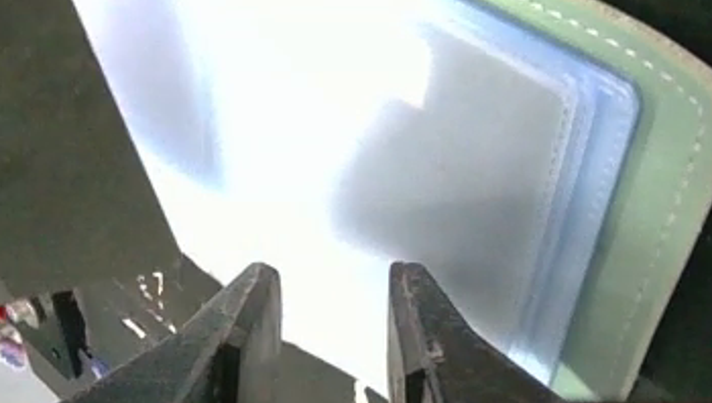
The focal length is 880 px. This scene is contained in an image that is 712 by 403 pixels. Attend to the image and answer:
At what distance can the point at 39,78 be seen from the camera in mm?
144

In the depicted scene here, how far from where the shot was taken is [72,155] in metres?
0.157

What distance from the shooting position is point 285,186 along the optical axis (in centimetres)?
17.4

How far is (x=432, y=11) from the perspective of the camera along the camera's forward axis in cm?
12.7

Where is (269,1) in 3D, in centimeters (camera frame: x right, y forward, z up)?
(-1.5, 15.2, 3.5)

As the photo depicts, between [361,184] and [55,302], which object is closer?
[361,184]

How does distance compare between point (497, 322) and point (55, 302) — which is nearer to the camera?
point (497, 322)

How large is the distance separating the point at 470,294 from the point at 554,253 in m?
0.021

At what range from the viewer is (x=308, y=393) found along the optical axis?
0.231 m

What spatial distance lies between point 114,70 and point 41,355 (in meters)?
0.229

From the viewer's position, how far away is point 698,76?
105 mm

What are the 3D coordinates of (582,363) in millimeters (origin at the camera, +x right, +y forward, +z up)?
(36, 141, -26)

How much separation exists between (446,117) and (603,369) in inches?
1.84

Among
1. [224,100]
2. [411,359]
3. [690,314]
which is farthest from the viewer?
[224,100]

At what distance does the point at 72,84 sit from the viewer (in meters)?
0.147

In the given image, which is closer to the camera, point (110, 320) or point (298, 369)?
point (298, 369)

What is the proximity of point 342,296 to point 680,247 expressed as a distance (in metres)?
0.076

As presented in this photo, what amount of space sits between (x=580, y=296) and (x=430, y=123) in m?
0.035

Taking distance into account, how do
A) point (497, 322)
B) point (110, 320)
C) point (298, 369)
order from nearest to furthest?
point (497, 322)
point (298, 369)
point (110, 320)

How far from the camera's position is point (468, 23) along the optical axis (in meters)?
0.124

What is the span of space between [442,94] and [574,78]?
0.93 inches

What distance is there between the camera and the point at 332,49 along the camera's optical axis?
0.146m

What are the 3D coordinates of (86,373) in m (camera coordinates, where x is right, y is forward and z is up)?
(-0.110, 0.365, -0.070)
